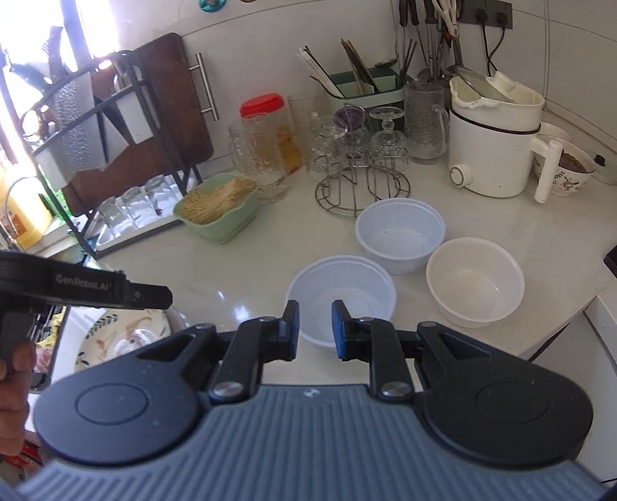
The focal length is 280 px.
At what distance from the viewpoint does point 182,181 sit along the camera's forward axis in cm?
51.7

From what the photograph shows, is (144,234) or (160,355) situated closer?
(160,355)

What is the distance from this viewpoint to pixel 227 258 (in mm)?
439

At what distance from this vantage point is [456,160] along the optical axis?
44.2 cm

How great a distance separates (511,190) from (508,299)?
0.773 feet

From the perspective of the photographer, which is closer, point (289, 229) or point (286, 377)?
point (286, 377)

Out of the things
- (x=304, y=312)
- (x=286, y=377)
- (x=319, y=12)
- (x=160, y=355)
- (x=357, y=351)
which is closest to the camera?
(x=160, y=355)

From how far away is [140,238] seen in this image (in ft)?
1.732

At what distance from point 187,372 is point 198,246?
17.65 inches

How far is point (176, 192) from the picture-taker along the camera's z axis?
59.2 centimetres

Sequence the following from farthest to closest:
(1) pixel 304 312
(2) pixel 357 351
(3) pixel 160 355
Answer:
(1) pixel 304 312
(2) pixel 357 351
(3) pixel 160 355

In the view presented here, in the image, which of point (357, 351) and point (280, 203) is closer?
point (357, 351)

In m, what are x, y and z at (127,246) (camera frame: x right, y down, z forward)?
(-0.399, 0.021, 0.524)

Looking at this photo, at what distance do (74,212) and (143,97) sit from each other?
0.380m

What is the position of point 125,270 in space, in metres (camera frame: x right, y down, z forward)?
(-0.365, 0.065, 0.468)

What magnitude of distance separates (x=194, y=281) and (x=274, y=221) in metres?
0.169

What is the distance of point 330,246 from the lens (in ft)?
1.363

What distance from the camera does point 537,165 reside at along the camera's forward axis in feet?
1.300

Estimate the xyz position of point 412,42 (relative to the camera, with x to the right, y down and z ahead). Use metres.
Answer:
(0.221, -0.433, 0.499)

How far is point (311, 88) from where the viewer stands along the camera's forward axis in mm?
563

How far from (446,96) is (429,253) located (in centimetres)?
33.0

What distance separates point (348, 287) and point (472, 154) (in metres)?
0.295

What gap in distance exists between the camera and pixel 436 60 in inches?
19.74
